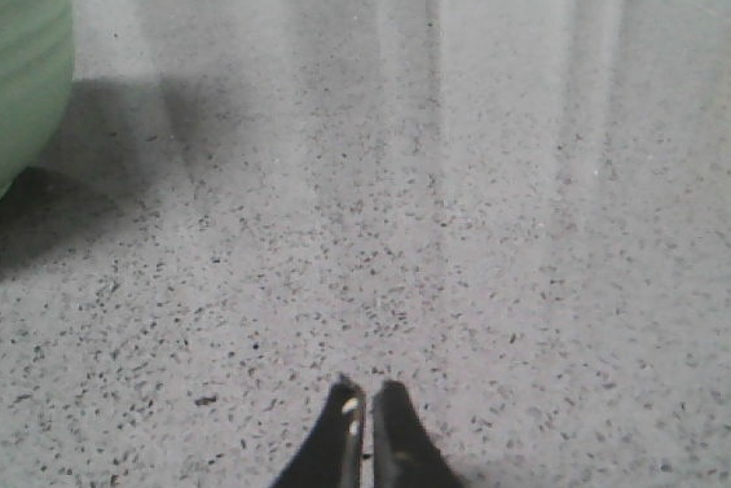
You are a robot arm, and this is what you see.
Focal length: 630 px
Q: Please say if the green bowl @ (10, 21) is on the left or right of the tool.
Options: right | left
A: left
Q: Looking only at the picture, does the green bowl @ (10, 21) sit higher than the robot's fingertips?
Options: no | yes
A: yes
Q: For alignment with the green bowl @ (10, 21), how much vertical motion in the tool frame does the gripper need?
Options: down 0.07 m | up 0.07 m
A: up 0.07 m
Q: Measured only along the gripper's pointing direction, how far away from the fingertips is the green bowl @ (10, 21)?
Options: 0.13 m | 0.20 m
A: 0.13 m
